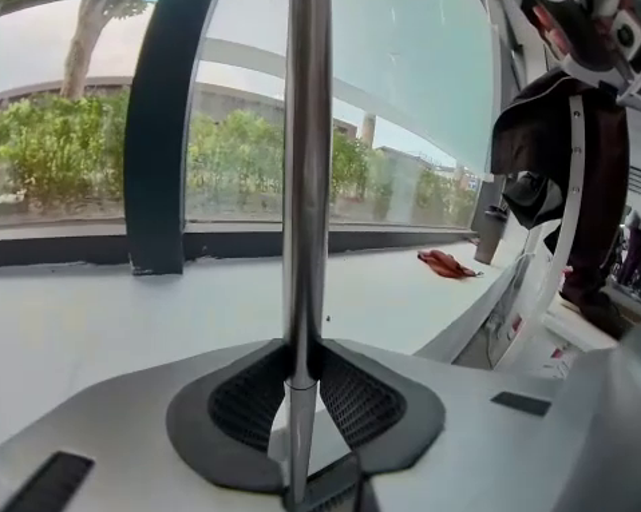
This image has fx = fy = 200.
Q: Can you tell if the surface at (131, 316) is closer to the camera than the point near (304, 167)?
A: no
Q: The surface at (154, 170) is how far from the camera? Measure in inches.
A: 8.0 inches
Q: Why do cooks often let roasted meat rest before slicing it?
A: Resting helps the meat hold on to more of its juices when it is cut.
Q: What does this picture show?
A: A gripper holds a shiny metal pole in front of a white window ledge, with green bushes and a tree trunk visible through the glass.
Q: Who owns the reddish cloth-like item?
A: The photo doesn't show who owns it, so I can't tell.
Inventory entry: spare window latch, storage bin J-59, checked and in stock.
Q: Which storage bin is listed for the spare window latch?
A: The spare window latch is listed in bin J-59.
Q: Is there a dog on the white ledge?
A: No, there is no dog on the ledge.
